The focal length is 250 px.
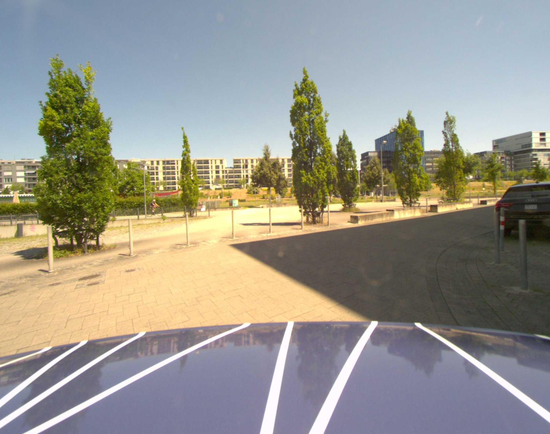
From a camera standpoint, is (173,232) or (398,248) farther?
(173,232)

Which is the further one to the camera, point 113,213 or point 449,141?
point 449,141

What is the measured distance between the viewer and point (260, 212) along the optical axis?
79.5ft

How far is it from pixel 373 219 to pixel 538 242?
20.3 ft

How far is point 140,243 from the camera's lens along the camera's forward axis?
9.62 m

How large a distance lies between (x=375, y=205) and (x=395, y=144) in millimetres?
11573

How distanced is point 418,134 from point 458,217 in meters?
6.38

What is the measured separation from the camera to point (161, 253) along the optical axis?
301 inches

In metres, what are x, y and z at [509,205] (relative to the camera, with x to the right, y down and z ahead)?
(6.39, -0.31, 6.28)

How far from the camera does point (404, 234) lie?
862cm

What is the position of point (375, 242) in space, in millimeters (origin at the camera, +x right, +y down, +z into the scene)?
(3113, 773, 7473)

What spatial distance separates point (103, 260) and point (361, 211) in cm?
1940

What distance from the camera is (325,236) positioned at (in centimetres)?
907

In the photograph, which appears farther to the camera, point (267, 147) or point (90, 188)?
point (267, 147)

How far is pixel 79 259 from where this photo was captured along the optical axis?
7267 millimetres

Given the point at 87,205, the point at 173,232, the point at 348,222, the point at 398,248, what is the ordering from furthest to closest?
the point at 348,222, the point at 173,232, the point at 87,205, the point at 398,248

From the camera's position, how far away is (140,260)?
688 cm

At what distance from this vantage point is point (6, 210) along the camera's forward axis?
102ft

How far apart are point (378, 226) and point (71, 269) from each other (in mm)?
10870

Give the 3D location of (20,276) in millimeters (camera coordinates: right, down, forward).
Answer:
(-5546, 1289, 5962)

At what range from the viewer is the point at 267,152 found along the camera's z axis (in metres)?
32.2

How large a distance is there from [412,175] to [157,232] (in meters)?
16.0

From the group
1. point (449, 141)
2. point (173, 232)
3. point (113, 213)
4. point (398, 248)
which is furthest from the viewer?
point (449, 141)
